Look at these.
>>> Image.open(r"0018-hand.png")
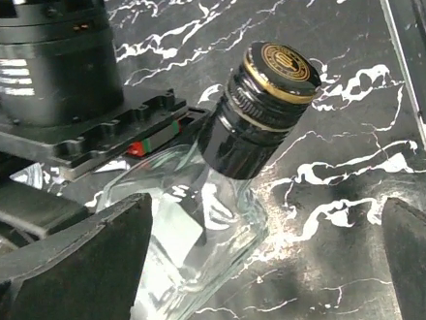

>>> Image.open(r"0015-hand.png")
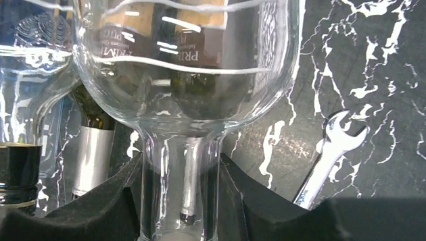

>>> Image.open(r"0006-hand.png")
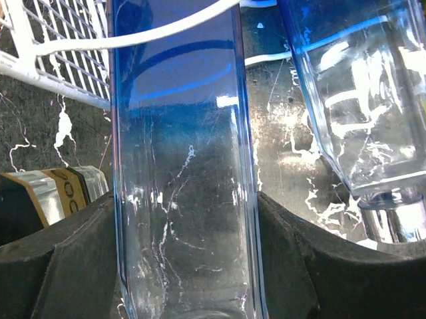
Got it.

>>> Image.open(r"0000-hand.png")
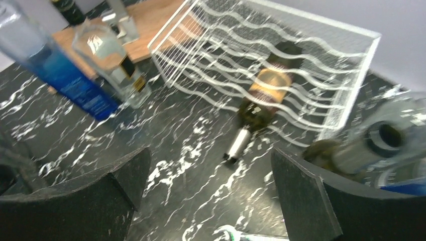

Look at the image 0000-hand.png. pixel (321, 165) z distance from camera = 0.24 meters
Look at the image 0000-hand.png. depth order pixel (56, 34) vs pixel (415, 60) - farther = pixel (56, 34)
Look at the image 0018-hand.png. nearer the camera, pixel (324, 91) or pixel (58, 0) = pixel (58, 0)
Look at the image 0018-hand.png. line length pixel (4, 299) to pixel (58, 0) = 0.15 meters
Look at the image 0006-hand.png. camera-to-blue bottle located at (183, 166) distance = 0.12 meters
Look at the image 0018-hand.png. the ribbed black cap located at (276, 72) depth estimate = 0.13 meters
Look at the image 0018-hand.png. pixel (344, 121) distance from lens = 0.35 meters
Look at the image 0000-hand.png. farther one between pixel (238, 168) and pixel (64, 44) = pixel (64, 44)
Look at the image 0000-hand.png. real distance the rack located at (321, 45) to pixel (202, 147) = 0.33 meters
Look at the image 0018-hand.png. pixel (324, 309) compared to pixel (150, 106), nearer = pixel (150, 106)
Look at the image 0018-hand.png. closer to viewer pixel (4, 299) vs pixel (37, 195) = pixel (4, 299)
